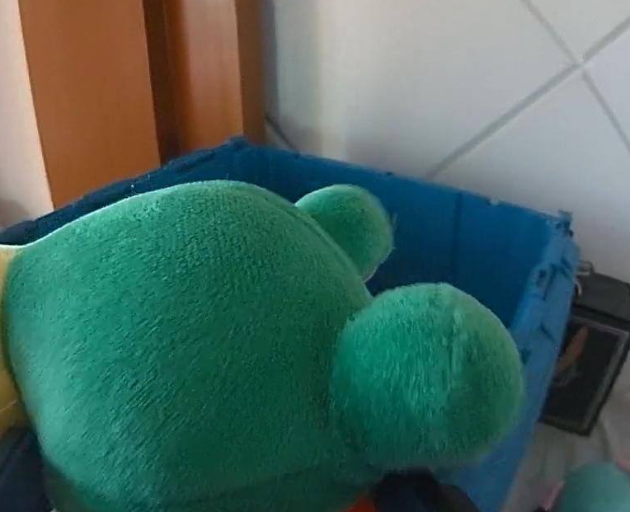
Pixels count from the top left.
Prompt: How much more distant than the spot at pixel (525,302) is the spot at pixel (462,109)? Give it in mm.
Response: Around 316 millimetres deeper.

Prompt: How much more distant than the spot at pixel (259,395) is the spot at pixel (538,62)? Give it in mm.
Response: Around 460 millimetres deeper.

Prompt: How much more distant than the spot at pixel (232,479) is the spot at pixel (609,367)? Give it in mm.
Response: Around 445 millimetres deeper.

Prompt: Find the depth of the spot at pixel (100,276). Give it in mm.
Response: Looks like 95 millimetres.

